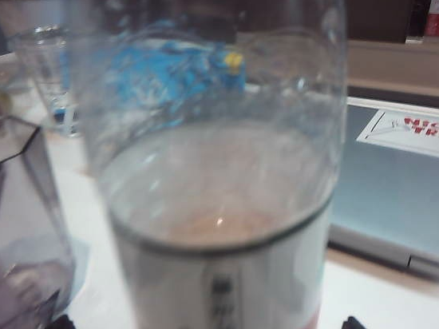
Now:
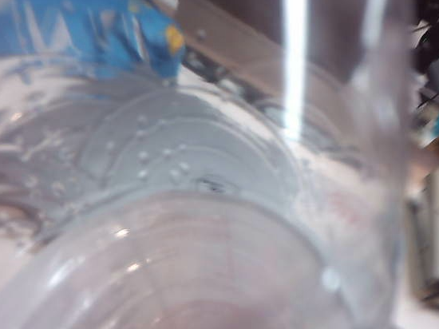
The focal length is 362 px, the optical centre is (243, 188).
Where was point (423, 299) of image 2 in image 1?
out of view
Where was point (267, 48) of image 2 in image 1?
[315, 47]
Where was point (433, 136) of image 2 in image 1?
out of view
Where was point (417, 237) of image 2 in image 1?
out of view
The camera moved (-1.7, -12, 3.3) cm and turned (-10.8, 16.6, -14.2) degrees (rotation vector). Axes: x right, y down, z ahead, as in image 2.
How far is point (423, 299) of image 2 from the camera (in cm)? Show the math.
Same point in image 1: out of view, so can't triangulate
Depth by eye ≈ 32.6 cm
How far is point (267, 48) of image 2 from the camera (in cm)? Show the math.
Same point in image 1: (315, 47)
Lens distortion: small
With the camera's turn undone = (315, 47) rotated by (10.8, -16.6, 14.2) degrees = (255, -22)
Disparity in y = -22 − 48 = -70 px
Pixels from centre = -22 − 188 = -210 px
Depth = (focal length × move down − pixels from centre × move ahead) ÷ disparity = (362 × (-12) − (-210) × 3.3) ÷ (-70) = (-4344 − (-693)) ÷ (-70) = -3651 ÷ (-70) = 52.2 cm
